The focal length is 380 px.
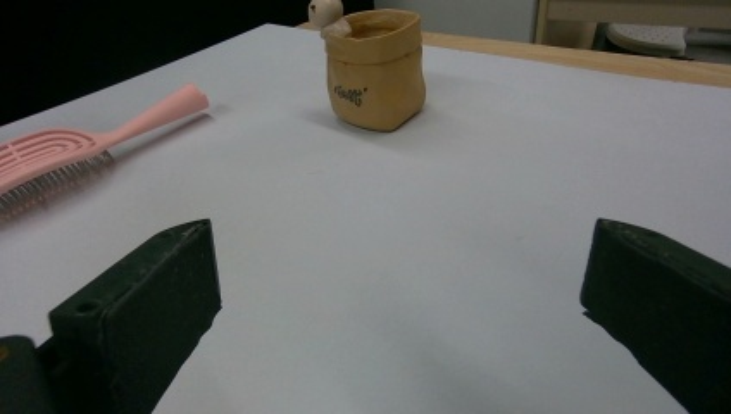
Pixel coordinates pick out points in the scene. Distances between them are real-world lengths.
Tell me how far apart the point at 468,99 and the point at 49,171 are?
0.373 metres

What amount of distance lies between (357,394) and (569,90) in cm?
29.7

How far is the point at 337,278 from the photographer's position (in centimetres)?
20.4

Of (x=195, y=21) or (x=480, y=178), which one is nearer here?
(x=480, y=178)

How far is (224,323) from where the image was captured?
193 mm

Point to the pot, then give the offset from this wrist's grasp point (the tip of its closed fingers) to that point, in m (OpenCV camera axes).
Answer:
(374, 69), offset (-0.001, -0.107, 0.164)

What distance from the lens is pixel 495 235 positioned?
0.683 ft

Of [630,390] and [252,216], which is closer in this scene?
[630,390]

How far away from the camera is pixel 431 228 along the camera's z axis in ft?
0.724

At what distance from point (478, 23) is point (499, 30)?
88mm

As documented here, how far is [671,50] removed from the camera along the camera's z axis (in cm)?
146.2

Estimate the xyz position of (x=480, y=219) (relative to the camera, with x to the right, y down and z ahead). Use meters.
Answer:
(0.067, 0.008, 0.219)

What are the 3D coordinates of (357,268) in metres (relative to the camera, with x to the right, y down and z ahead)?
(-0.004, 0.034, 0.207)

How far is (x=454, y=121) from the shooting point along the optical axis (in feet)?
1.011

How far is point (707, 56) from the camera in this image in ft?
4.881

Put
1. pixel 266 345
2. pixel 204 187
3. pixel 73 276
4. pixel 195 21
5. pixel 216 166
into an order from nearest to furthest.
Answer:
pixel 266 345, pixel 73 276, pixel 204 187, pixel 216 166, pixel 195 21

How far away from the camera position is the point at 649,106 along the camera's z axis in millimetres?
281

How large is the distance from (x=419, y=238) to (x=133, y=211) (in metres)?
0.220

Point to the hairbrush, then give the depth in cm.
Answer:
(78, 150), 32.1 cm
